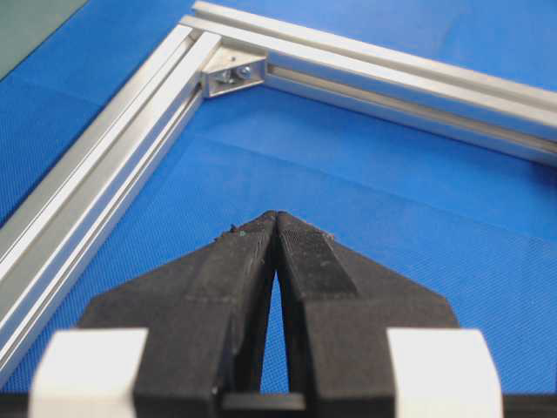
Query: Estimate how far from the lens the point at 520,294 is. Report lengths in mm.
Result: 258 millimetres.
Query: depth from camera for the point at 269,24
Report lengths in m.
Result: 0.347 metres.
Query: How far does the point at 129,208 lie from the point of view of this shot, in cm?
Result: 28.0 centimetres.
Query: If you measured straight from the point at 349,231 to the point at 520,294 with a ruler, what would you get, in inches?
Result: 3.3 inches.
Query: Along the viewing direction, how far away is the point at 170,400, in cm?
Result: 6.1 centimetres.
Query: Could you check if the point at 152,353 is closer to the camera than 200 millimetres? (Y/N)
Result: Y.
